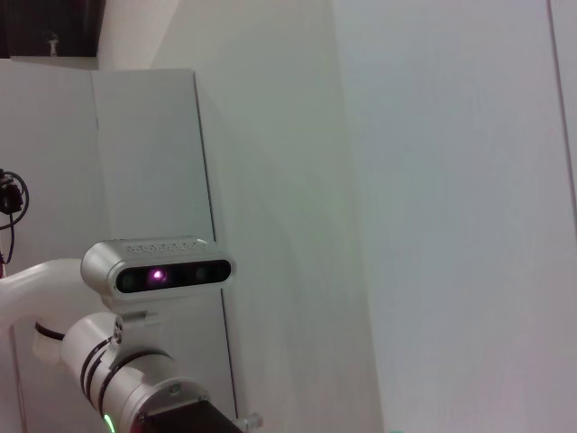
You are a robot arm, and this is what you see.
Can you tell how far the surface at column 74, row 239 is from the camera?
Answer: Close to 159.7 centimeters.
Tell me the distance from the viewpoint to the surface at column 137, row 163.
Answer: It's about 165.7 centimeters away.
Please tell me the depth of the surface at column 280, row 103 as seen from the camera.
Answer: I'd say 122.5 centimeters.
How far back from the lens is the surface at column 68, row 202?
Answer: Around 159.9 centimeters.
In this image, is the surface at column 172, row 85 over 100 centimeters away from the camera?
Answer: Yep.
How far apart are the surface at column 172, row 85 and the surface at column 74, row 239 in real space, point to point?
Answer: Just about 55.5 centimeters.
